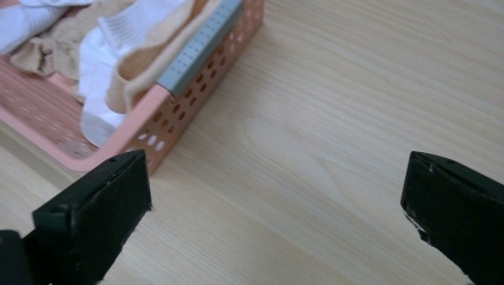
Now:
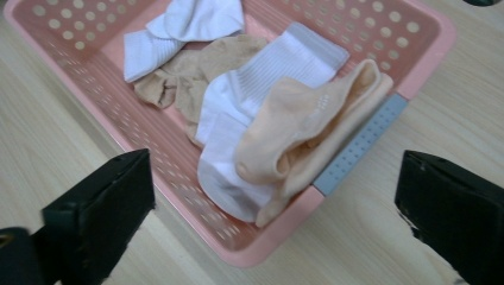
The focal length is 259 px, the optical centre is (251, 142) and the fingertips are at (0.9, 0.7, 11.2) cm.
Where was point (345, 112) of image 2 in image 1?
[190, 22]
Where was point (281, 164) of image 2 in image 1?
[126, 71]
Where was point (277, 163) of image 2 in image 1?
[119, 68]
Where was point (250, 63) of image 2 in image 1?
[123, 13]
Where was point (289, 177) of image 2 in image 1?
[133, 80]
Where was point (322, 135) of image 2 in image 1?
[168, 43]
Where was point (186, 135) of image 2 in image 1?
[72, 97]
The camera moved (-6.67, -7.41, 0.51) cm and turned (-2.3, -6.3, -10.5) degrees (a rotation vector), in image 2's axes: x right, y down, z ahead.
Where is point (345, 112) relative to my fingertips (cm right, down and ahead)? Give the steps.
Same point in image 1: (190, 22)
Lens distortion: small
Without the rotation = (190, 22) rotated by (2.3, 6.3, 10.5) degrees = (242, 4)
Disparity in y = 4 - 112 = -108 px
Pixels from centre = 4 - 142 = -138 px
Depth = (focal length * move down - pixels from centre * move ahead) / disparity = (259 * (-7.41) - (-138) * 0.51) / (-108) = (-1919.19 - (-70.38)) / (-108) = -1848.81 / (-108) = 17.1 cm
Right of the camera = (x - centre x) * depth / focal length = (345 - 251) * 17.1 / 259 = 6.2 cm
Down from the camera = (y - centre y) * depth / focal length = (112 - 142) * 17.1 / 259 = -2.0 cm
Offset = (right, down, depth) - fingertips = (6.2, -2.0, 17.1) - (0.9, 0.7, 11.2) = (5.3, -2.7, 5.9) cm
Is that point where the fingertips would close? no
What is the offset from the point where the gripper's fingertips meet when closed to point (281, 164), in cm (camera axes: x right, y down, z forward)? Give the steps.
Same point in image 1: (126, 71)
Lens distortion: small
Without the rotation = (126, 71) rotated by (2.3, 6.3, 10.5) degrees = (173, 44)
Disparity in y = 44 - 164 = -120 px
Pixels from centre = 44 - 142 = -98 px
Depth = (focal length * move down - pixels from centre * move ahead) / disparity = (259 * (-7.41) - (-98) * 0.51) / (-120) = (-1919.19 - (-49.98)) / (-120) = -1869.21 / (-120) = 15.6 cm
Right of the camera = (x - centre x) * depth / focal length = (281 - 251) * 15.6 / 259 = 1.8 cm
Down from the camera = (y - centre y) * depth / focal length = (164 - 142) * 15.6 / 259 = 1.3 cm
Offset = (right, down, depth) - fingertips = (1.8, 1.3, 15.6) - (0.9, 0.7, 11.2) = (0.9, 0.6, 4.4) cm
Is that point where the fingertips would close? no
